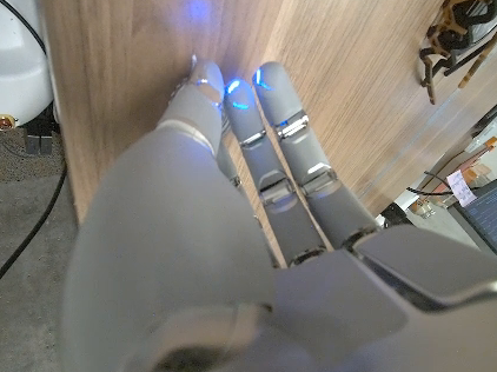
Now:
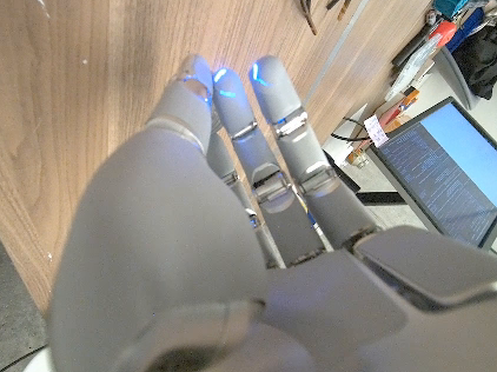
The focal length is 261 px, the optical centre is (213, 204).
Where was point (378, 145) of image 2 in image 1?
[464, 204]
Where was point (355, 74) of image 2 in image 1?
[448, 132]
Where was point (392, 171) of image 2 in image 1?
[483, 235]
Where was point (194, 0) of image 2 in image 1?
[325, 80]
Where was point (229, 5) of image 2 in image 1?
[354, 81]
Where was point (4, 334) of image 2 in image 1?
[53, 355]
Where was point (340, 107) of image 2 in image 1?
[424, 163]
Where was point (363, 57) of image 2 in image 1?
[461, 115]
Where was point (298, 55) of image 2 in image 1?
[401, 120]
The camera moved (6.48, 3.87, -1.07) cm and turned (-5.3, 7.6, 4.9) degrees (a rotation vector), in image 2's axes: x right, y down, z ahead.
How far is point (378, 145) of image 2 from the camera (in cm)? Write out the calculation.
Same point in image 1: (464, 204)
Lens distortion: small
Corrected for the turn = (464, 204) rotated by (5.3, -7.6, -4.9) degrees = (404, 163)
Parallax in x = 404 - 378 = 26 px
Pixels from centre = 404 - 213 = 191 px
Depth = (focal length * move right - pixels from centre * move ahead) / parallax = (261 * 6.48 - 191 * (-1.07)) / 26 = (1691.28 - (-204.37)) / 26 = 1895.65 / 26 = 72.9 cm
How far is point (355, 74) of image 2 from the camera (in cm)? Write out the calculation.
Same point in image 1: (448, 132)
Lens distortion: small, but non-square pixels can throw off triangulation
Depth by eye: about 52.3 cm
